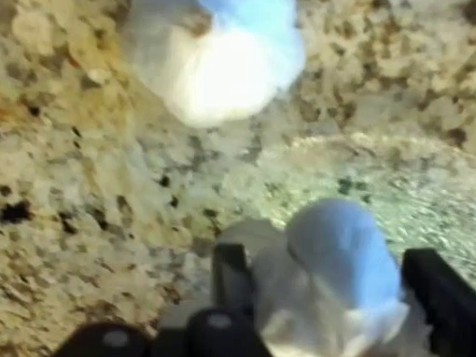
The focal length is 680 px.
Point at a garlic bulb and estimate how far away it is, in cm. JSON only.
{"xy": [212, 36], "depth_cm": 20.6}
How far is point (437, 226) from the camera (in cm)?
28.1
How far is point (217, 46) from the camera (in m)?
0.210
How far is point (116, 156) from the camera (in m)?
0.291
